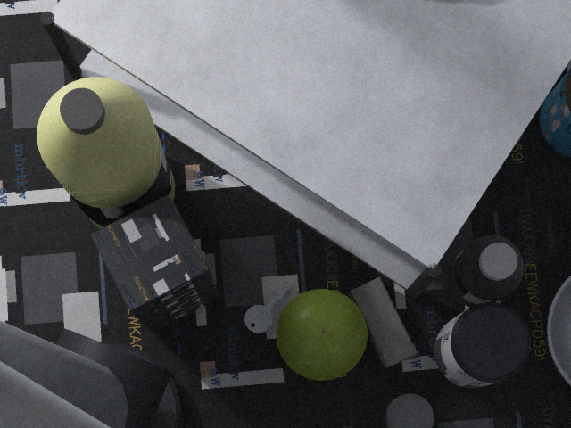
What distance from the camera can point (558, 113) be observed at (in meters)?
1.199

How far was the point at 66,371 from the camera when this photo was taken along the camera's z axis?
871 mm

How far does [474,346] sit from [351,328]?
0.113 m

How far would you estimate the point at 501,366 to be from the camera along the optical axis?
111.8 centimetres

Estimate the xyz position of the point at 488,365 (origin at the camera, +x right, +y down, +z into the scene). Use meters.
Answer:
(0.165, 0.123, 1.118)

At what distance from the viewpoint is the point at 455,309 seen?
1248mm

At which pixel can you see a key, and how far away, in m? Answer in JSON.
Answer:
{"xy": [263, 313], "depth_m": 1.242}

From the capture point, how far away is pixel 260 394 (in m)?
1.234

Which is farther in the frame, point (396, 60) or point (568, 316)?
point (568, 316)

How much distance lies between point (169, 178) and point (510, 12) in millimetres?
322

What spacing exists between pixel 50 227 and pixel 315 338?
272 mm

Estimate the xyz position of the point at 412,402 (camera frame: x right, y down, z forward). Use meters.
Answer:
(0.111, 0.165, 1.205)

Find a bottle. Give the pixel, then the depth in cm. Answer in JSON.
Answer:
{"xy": [103, 149], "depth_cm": 99.2}

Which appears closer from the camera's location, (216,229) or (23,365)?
(23,365)

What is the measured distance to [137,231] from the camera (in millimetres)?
1049

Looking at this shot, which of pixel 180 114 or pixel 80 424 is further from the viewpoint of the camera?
pixel 180 114

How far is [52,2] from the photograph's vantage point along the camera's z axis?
50.85 inches

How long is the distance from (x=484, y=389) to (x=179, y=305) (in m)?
0.292

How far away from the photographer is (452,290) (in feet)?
4.060
